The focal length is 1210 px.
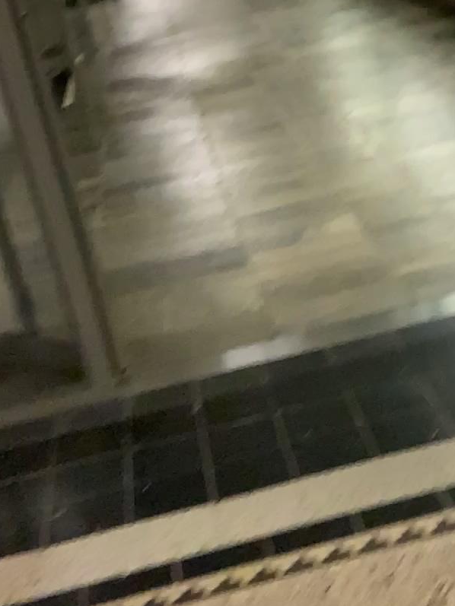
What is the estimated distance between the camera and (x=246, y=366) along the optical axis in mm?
3501

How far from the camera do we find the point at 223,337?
3945mm

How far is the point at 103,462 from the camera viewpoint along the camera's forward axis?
3.20 metres

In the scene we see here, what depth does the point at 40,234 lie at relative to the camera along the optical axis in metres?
3.59

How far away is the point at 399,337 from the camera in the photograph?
348cm

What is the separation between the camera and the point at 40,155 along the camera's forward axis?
135 inches

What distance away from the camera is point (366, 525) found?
8.60ft

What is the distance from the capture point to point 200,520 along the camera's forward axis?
2.80m

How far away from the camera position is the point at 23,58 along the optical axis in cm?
333

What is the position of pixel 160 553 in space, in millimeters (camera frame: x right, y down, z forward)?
(-145, 552, 2703)
